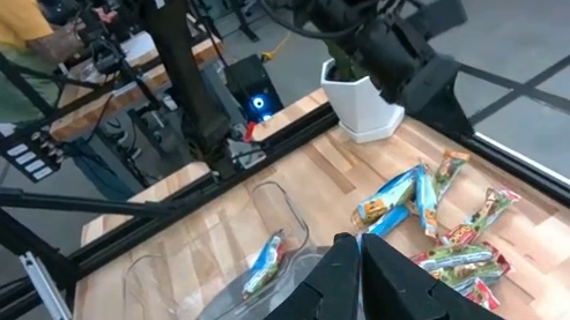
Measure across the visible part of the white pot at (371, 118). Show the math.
True size ≈ 17.4 cm
Edges: (321, 72), (390, 135)
Size in pixels = √((390 − 321)² + (135 − 72)²) = 93 px
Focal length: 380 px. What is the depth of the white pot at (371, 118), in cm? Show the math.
Depth = focal length × true size / size in pixels = 380 × 17.4 / 93 = 71.1 cm
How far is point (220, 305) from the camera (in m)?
0.56
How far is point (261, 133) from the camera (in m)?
0.88
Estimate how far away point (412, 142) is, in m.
0.69
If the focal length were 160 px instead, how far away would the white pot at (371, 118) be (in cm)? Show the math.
Depth = focal length × true size / size in pixels = 160 × 17.4 / 93 = 29.9 cm
